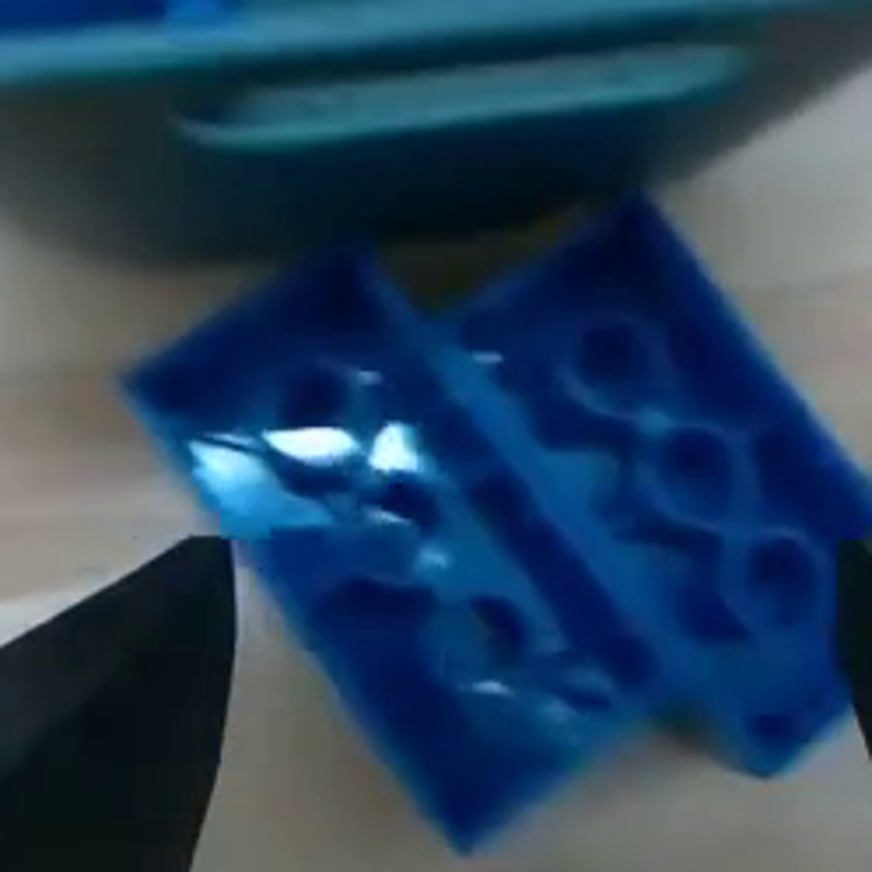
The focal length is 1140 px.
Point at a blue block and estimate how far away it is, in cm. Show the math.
Position in the image: (702, 460)
Endpoints: (611, 544), (815, 415)
Size in the image = √((815 − 611)² + (544 − 415)²) = 241 px
True size ≈ 2.9 cm
Distance = focal length × true size ÷ size in the image = 1140 × 2.9 ÷ 241 = 13.7 cm
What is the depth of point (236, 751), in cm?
14.2
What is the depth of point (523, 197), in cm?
13.7
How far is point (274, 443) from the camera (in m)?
0.13
